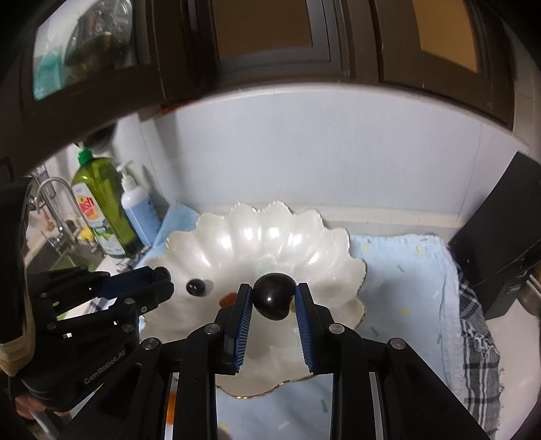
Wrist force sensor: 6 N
What's the straight distance from the glossy dark plum @ (273, 301) over to point (274, 210), in cm? A rough figure will do. Leave out the unit.
23
Measure how far point (336, 361) and point (214, 132) are from each other. (in cm) A rough figure will do. Leave out the unit.
32
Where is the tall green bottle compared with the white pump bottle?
The green bottle stands just to the left of the white pump bottle, near the sink.
Does the glossy dark plum @ (273, 301) fall at a range of less than 20 cm from the camera? Write 1 for yes and 0 for no.
1
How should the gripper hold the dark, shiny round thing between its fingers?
Grip it gently but steadily so it neither gets squashed nor slips out.
Measure the straight-line distance from point (254, 260) to point (191, 196). (in cm) A rough figure will do. Leave out the unit.
18
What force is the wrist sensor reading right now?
The wrist force sensor reads 6 N.
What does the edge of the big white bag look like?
Scalloped, wavy edge
